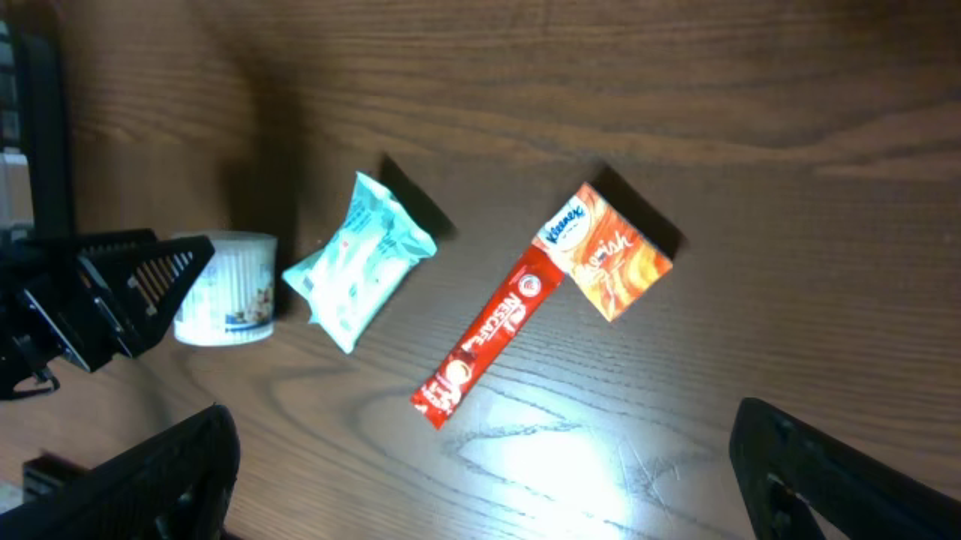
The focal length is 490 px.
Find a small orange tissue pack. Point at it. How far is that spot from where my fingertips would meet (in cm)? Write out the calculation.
Where the fingertips would meet: at (475, 446), depth: about 9.5 cm
Small orange tissue pack: at (595, 246), depth: about 29.4 cm
Forward = object depth - fingertip depth = 29.4 - 9.5 = 19.9 cm
Right of the fingertips: about 7.2 cm
Down from the fingertips: about -4.8 cm
Straight-line distance = sqrt(forward^2 + right^2 + down^2) = sqrt(19.9^2 + 7.2^2 + (-4.8)^2) = 21.7 cm
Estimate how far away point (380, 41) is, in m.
0.377
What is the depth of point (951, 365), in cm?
26.1
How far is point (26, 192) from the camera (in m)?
0.492
